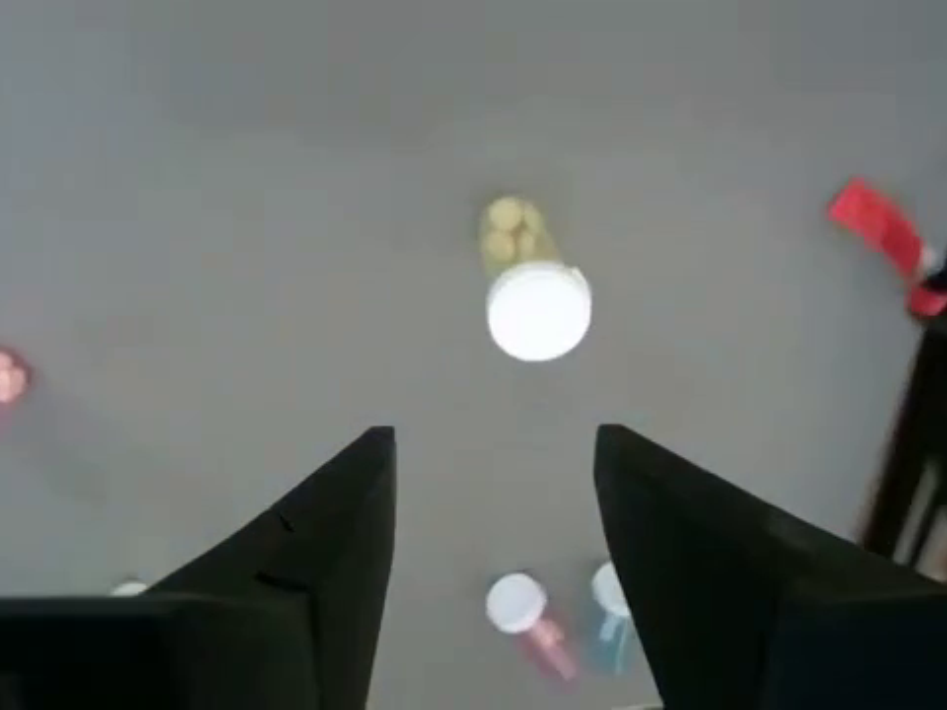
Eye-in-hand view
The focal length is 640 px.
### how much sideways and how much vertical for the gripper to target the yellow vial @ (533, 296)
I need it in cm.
1.0 right and 1.2 up

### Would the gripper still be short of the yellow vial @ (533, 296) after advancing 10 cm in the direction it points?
No.

